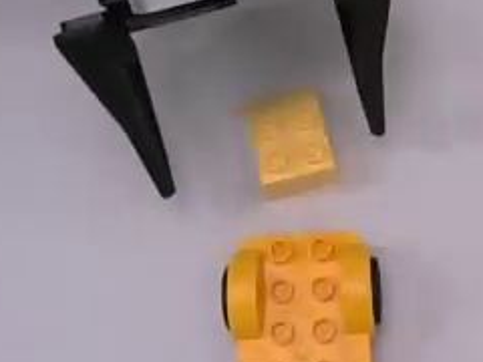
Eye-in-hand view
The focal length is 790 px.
* **the yellow block at pixel x=290, y=131 real width:** 3.0cm
* **longest side of the yellow block at pixel x=290, y=131:** 4.3cm
* **the yellow block at pixel x=290, y=131 camera depth:** 34.1cm
